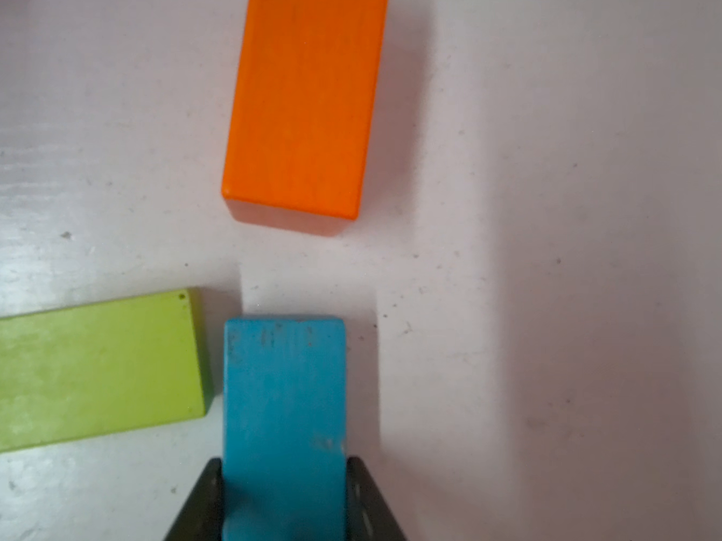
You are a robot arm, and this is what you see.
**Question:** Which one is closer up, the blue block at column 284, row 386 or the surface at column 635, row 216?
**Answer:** The blue block at column 284, row 386

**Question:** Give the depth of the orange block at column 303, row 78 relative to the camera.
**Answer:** 75 millimetres

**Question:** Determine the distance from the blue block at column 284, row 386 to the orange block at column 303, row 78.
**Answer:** 63 millimetres

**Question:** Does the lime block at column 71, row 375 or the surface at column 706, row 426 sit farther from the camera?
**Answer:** The surface at column 706, row 426

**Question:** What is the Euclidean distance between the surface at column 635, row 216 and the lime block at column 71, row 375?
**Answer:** 164 millimetres

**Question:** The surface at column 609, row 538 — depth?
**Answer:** 123 millimetres

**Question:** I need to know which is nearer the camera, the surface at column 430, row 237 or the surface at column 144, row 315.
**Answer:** The surface at column 144, row 315

